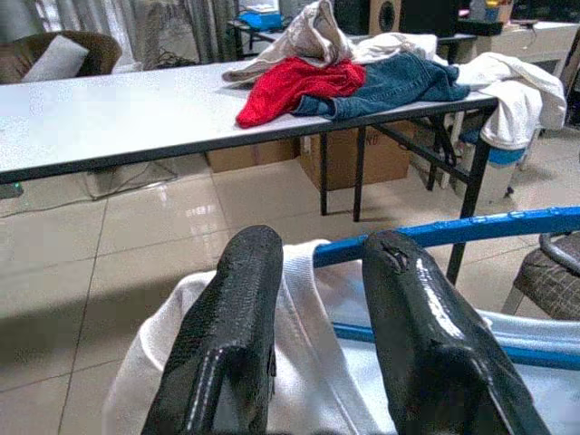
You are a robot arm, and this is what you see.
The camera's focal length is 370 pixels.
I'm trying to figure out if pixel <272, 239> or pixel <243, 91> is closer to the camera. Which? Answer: In this photo, of pixel <272, 239> and pixel <243, 91>, the one closer to the camera is pixel <272, 239>.
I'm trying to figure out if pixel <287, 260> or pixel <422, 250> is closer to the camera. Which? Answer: In this photo, of pixel <287, 260> and pixel <422, 250>, the one closer to the camera is pixel <422, 250>.
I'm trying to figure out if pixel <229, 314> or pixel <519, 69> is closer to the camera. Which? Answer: In this photo, of pixel <229, 314> and pixel <519, 69>, the one closer to the camera is pixel <229, 314>.
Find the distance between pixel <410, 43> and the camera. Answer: The camera sees pixel <410, 43> at a depth of 67.8 centimetres.
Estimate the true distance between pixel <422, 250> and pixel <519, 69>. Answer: Straight-line distance, pixel <422, 250> to pixel <519, 69>: 81.1 centimetres.
